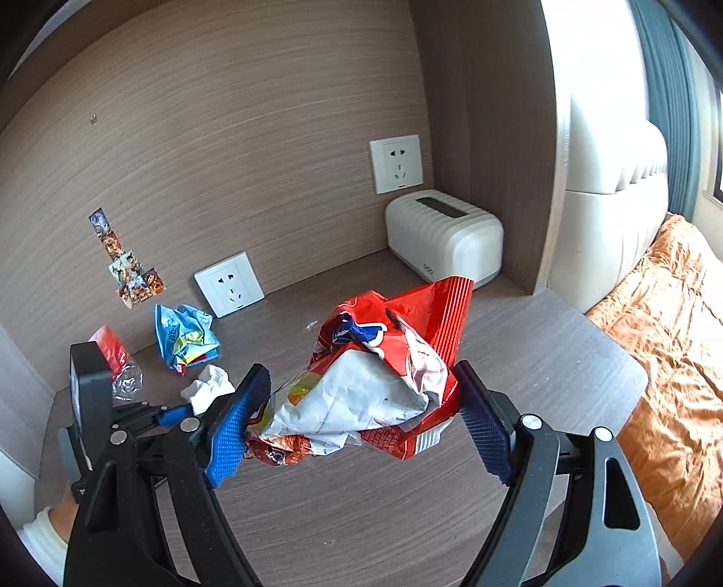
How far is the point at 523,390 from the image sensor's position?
230 mm

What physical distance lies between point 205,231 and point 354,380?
1.128ft

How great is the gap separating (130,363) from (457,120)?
59.3 centimetres

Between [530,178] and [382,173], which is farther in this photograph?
[382,173]

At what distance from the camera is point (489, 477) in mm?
176

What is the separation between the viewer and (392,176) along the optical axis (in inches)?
15.63

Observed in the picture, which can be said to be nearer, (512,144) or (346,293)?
(512,144)

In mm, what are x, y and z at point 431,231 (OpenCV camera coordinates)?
(87, -80, 327)

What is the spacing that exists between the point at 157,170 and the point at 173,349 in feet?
0.776

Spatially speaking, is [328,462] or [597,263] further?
[597,263]

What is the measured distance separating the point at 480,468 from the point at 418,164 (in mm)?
417

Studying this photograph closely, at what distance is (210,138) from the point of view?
26.9 centimetres

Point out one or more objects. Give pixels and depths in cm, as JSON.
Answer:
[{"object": "red wrapper", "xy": [388, 357], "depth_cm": 9.1}]

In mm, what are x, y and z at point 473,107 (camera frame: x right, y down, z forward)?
(147, -247, 279)

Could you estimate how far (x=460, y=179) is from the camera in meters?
0.374

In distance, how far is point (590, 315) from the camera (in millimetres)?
482

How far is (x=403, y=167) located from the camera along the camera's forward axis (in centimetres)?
39.6

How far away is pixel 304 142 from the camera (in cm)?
32.5
